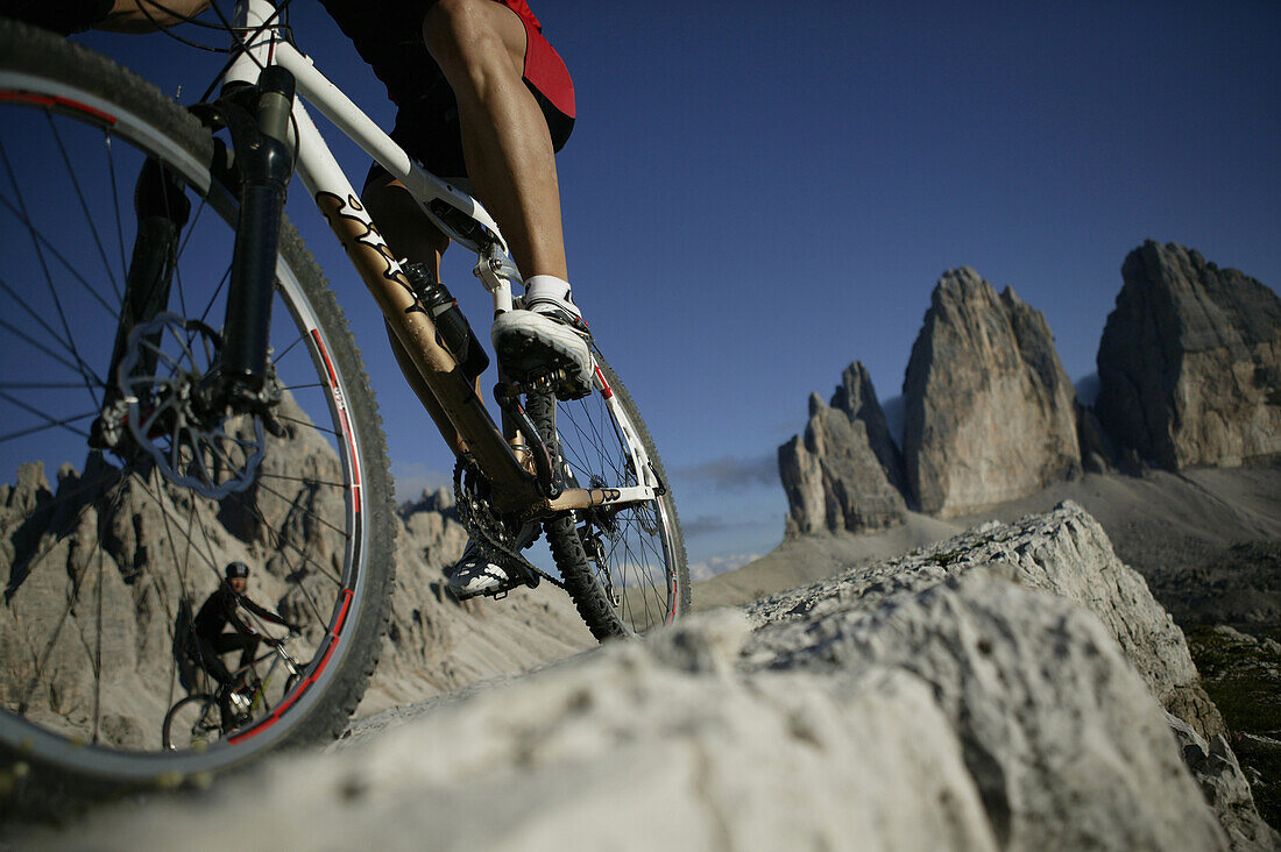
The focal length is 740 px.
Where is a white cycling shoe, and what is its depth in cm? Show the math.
Pixel: (546, 343)
Edge pixels: (497, 318), (592, 370)
Apparent size = √((592 − 497)² + (370 − 318)²) = 108 px
Actual size ≈ 17.4 cm
Distance from the camera = focal length × actual size ÷ apparent size = 740 × 17.4 ÷ 108 = 119.2 cm
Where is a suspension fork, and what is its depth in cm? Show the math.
Pixel: (256, 232)
Edge pixels: (241, 393), (274, 65)
Apparent size = √((274 − 241)² + (393 − 65)²) = 330 px
Actual size ≈ 39.2 cm
Distance from the camera = focal length × actual size ÷ apparent size = 740 × 39.2 ÷ 330 = 87.9 cm
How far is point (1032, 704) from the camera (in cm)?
64.1
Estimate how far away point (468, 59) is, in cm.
118.3
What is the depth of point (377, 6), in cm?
125.6
